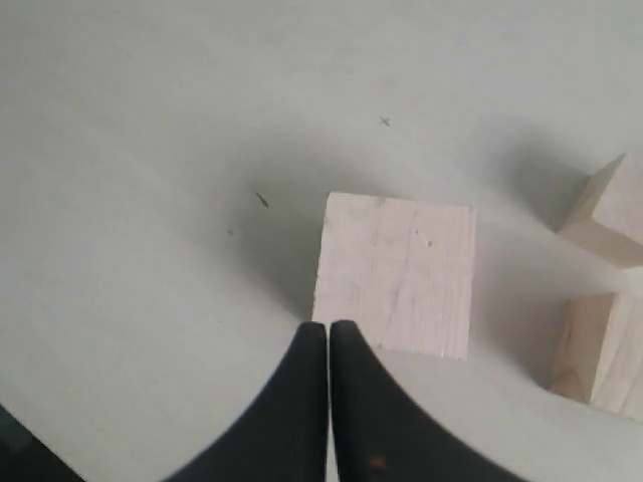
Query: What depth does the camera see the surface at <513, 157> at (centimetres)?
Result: It's 34.6 cm away.
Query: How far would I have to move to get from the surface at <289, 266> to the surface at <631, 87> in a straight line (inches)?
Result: Straight line: 10.6 in.
